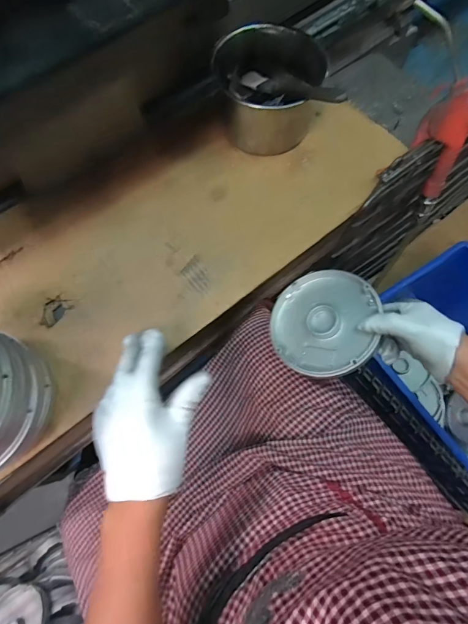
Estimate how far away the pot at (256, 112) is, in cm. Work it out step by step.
Edge pixels: (269, 23), (269, 156)
Actual size ≈ 18.3 cm
Apparent size = 156 - 23 = 133 px
Focal length ≈ 340 px
Depth = focal length * actual size / apparent size = 340 * 18.3 / 133 = 46.8 cm
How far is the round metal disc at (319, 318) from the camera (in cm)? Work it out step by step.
Edge pixels: (272, 310), (382, 310)
Actual size ≈ 14.3 cm
Apparent size = 382 - 272 = 110 px
Depth = focal length * actual size / apparent size = 340 * 14.3 / 110 = 44.2 cm
